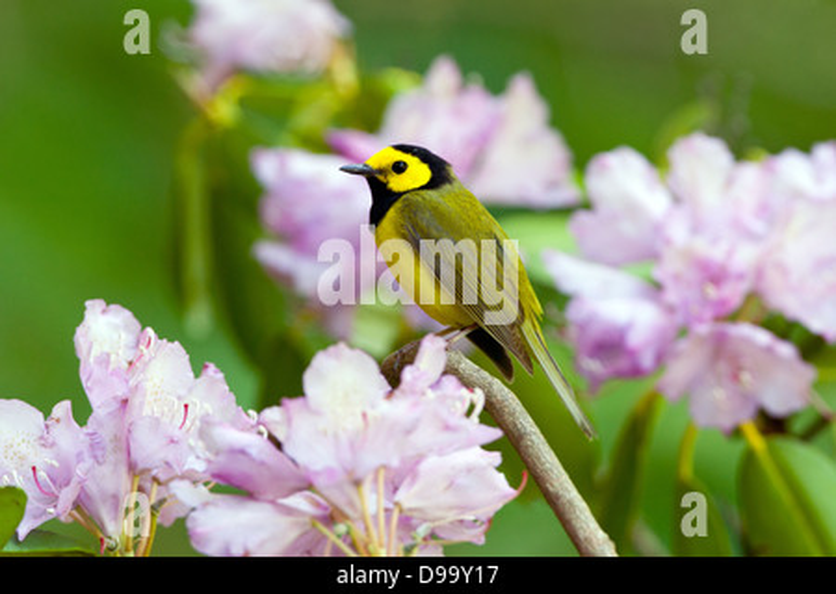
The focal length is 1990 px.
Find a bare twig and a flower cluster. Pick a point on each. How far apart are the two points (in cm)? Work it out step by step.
Bare twig: pixel (522, 446), depth ≈ 59.0 cm
Flower cluster: pixel (355, 466), depth ≈ 58.1 cm
Difference across the image ≈ 5.0 cm
Depth difference = 59.0 - 58.1 = 0.9 cm
Total distance = sqrt(difference across the image^2 + depth difference^2) = sqrt(5.0^2 + 0.9^2) = 5.1 cm
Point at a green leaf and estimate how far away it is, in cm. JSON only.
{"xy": [628, 472], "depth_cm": 90.0}
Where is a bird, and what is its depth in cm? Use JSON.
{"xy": [459, 262], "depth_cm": 76.7}
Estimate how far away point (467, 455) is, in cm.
60.3
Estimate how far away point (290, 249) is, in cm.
102.8
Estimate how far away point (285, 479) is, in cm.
58.9
